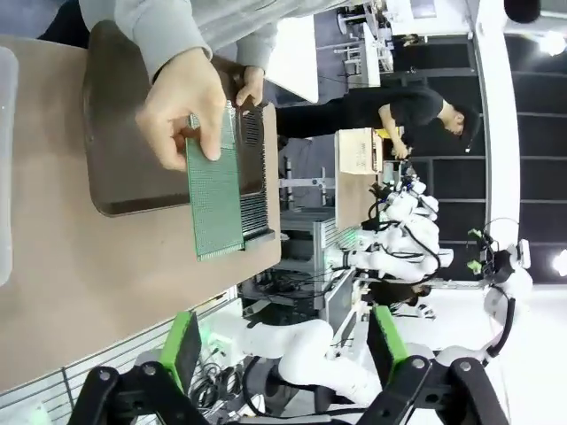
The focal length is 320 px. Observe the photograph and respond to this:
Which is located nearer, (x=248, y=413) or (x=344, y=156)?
(x=248, y=413)

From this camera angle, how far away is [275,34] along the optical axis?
26.14 inches

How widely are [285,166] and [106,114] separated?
273.9 cm

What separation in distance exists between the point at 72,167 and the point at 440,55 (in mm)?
6875

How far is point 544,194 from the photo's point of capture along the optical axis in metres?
4.558

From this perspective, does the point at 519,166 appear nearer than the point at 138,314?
No

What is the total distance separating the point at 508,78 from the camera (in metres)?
4.625

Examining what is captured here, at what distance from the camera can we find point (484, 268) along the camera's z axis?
720 mm

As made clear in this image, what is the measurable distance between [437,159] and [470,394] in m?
6.680

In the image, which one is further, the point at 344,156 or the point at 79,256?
the point at 344,156

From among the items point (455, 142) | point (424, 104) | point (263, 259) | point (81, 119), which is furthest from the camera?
point (455, 142)

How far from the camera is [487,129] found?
5141 mm

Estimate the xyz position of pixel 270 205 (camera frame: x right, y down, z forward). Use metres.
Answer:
(-0.048, -0.037, 1.126)

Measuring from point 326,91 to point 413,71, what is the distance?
276.6 centimetres

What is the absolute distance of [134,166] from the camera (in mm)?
439

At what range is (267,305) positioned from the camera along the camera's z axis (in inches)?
98.56

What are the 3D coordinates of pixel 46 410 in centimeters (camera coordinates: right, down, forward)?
(-54.8, 44.8, 48.2)

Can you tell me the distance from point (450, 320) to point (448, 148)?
3.327 metres

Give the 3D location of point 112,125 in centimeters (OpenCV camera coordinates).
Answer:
(-24.7, -13.0, 39.9)

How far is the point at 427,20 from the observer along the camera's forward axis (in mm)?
5350

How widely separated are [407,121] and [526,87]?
4970mm

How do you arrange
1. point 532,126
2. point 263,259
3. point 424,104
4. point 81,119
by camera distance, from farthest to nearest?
point 532,126 > point 424,104 > point 263,259 > point 81,119

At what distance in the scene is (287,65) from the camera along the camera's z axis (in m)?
1.209
